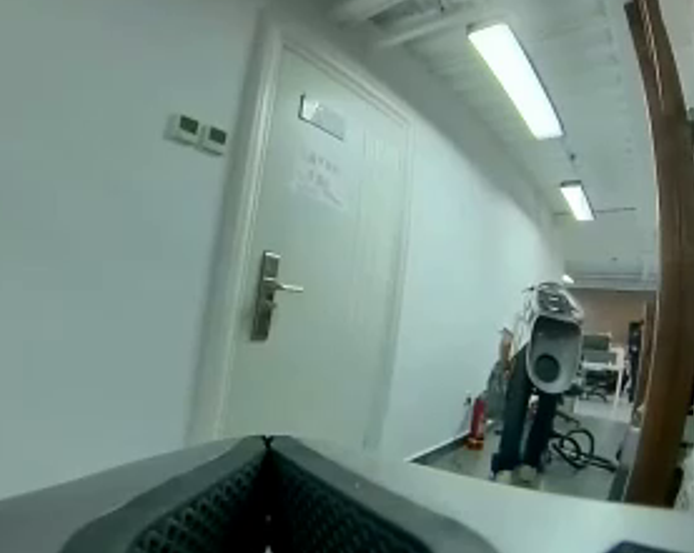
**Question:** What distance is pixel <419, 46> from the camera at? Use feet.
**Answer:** 8.0 feet

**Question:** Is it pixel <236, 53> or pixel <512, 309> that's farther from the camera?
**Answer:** Pixel <512, 309>

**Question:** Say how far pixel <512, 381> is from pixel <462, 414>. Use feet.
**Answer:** 2.6 feet

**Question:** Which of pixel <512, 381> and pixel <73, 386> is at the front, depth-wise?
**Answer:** Pixel <73, 386>

